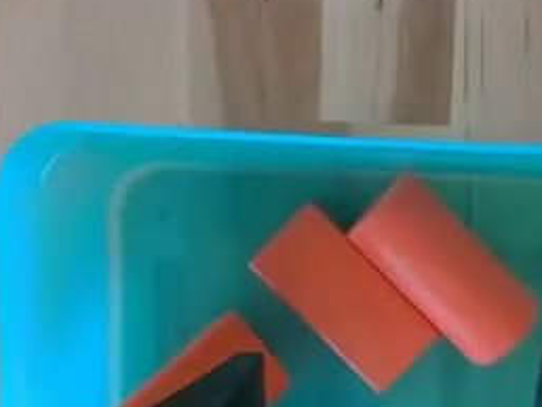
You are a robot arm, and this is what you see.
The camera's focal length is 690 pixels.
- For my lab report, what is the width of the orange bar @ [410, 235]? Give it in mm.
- ~28 millimetres
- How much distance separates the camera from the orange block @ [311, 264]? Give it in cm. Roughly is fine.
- ~21 centimetres
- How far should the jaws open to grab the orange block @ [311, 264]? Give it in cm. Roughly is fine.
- ~3 centimetres
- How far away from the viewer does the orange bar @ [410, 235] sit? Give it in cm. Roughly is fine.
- ~21 centimetres
